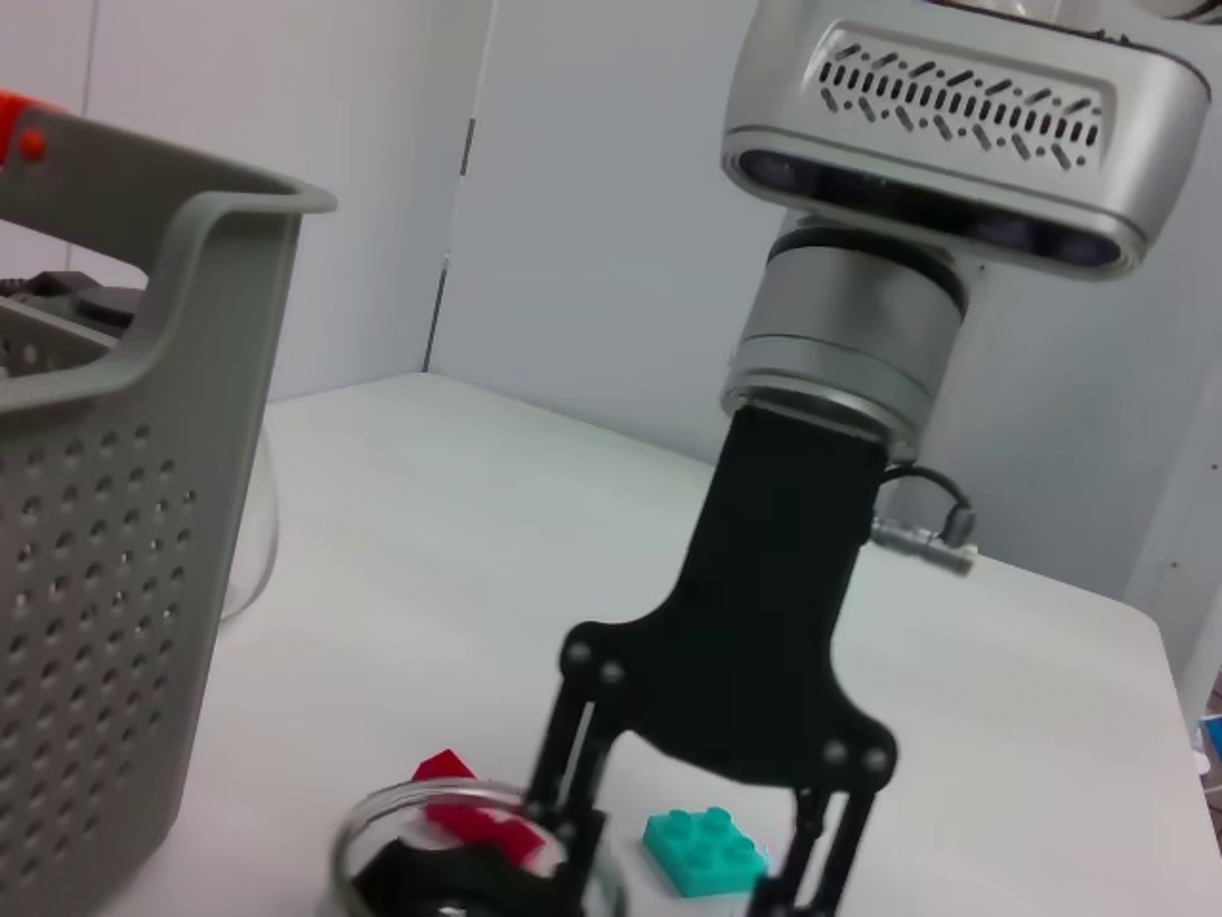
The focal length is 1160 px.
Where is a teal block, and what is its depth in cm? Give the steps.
Position in the image: (707, 858)
Edges: (654, 856), (755, 848)
Span in pixels = √((755 - 654)² + (856 - 848)²) = 101 px
Actual span ≈ 3.5 cm
Distance from the camera = focal length × actual span / span in pixels = 1160 × 3.5 / 101 = 40.2 cm
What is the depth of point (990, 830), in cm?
47.5
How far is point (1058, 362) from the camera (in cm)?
86.7
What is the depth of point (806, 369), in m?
0.268
